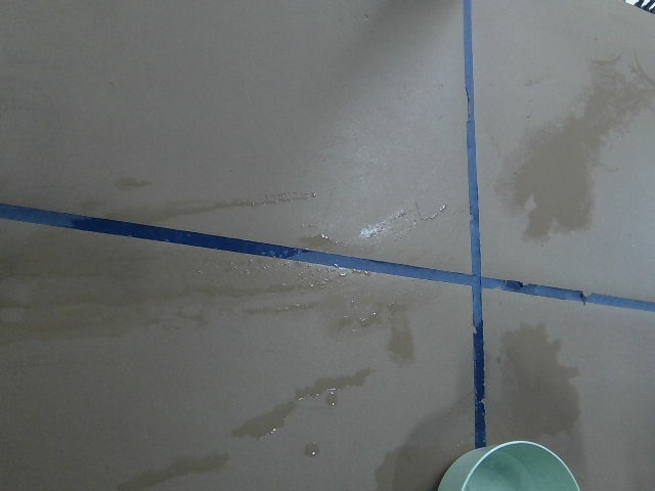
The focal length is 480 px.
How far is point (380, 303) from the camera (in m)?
0.387
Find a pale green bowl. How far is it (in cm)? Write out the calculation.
Pixel: (524, 465)
Endpoints: (451, 465), (565, 465)
Apparent size = 565 − 451 = 114 px
True size ≈ 8.6 cm
Depth = focal length × true size ÷ apparent size = 480 × 8.6 ÷ 114 = 36.2 cm
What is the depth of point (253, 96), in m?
0.390
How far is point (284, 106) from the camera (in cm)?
39.7
